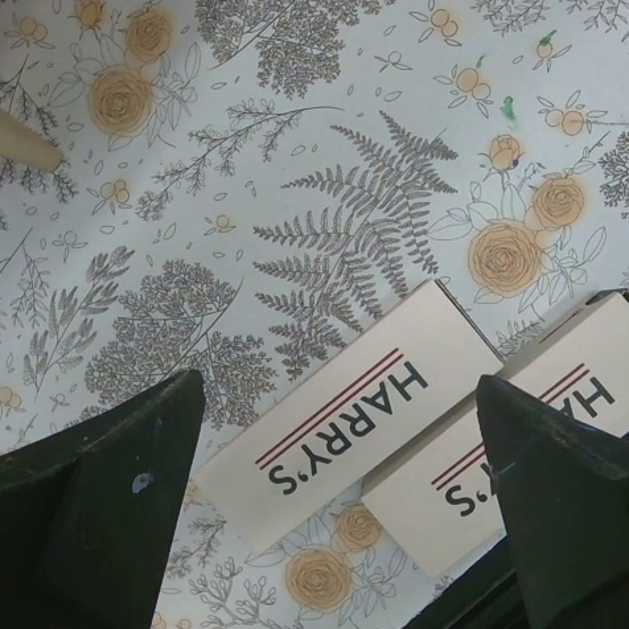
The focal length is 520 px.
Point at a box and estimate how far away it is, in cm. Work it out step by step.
Location: (423, 357)
Edges: (227, 520), (468, 320)
Span in the image = sqrt((468 - 227)**2 + (520 - 320)**2) = 313 px
True span ~ 16.3 cm
Distance = focal length * true span / span in the image = 520 * 16.3 / 313 = 27.1 cm
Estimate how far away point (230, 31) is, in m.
0.290
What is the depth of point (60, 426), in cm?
31.6
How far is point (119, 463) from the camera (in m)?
0.096
